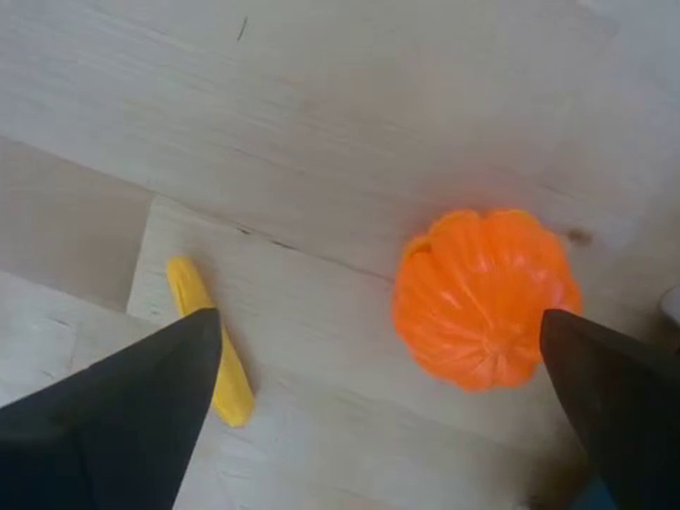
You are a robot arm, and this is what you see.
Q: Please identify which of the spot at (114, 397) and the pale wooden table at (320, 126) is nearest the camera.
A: The spot at (114, 397).
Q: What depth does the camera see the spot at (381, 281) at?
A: 14.8 centimetres.
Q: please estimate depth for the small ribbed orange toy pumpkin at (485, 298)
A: 11.7 centimetres.
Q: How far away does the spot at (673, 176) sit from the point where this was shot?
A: 13.0 centimetres.
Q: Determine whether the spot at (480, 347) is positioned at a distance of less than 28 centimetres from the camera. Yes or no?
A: Yes.
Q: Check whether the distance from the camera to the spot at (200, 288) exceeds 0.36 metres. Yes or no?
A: No.
